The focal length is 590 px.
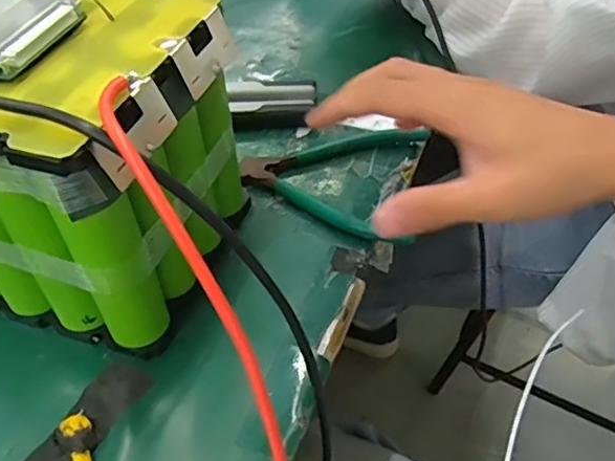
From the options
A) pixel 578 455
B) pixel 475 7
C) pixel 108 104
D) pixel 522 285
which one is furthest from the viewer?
pixel 578 455

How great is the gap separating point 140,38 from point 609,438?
1021mm

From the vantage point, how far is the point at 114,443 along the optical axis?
290 millimetres

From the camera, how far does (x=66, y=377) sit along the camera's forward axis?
322 mm

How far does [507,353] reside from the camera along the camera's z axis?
1210 mm

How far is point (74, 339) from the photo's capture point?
338 mm

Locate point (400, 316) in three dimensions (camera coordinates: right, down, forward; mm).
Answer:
(191, 177, 1209)

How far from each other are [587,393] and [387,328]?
1.287ft

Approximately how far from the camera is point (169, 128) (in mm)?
270

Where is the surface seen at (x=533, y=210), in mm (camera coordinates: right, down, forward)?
(106, -10, 275)

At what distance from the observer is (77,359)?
329 millimetres

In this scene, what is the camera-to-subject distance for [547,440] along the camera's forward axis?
1.032 meters

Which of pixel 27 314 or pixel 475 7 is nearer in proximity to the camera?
pixel 27 314

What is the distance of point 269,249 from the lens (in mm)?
381

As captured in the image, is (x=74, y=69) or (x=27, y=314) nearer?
(x=74, y=69)

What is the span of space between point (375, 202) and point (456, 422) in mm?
894

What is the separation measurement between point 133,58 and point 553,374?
94.1cm

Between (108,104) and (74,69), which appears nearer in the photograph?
(108,104)

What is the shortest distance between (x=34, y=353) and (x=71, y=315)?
3.3 centimetres

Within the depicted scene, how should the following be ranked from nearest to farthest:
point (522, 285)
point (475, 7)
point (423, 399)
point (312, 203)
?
1. point (312, 203)
2. point (475, 7)
3. point (522, 285)
4. point (423, 399)

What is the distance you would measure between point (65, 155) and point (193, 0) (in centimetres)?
12.5

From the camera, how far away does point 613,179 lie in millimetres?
269

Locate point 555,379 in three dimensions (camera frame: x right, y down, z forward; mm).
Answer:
(425, 255, 1000)
